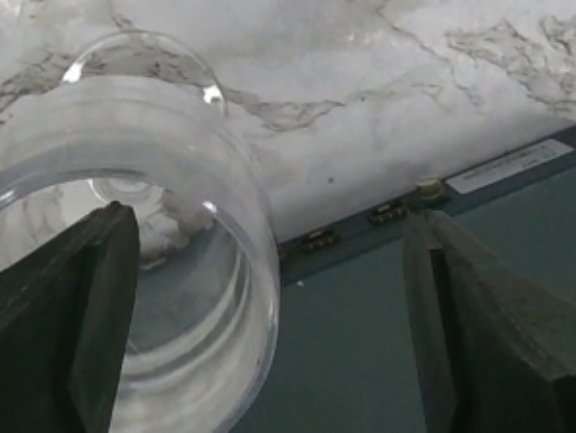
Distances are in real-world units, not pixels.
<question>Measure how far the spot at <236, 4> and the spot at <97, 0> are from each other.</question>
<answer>I get 5.3 cm.</answer>
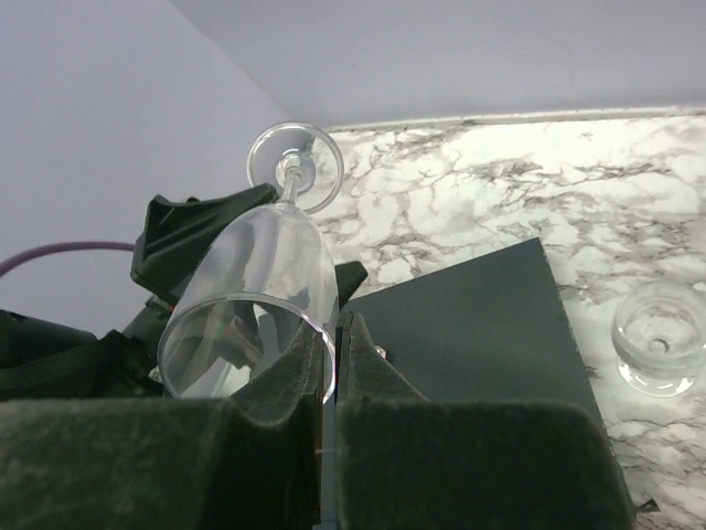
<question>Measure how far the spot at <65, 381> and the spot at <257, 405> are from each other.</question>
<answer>I get 23.5 cm.</answer>
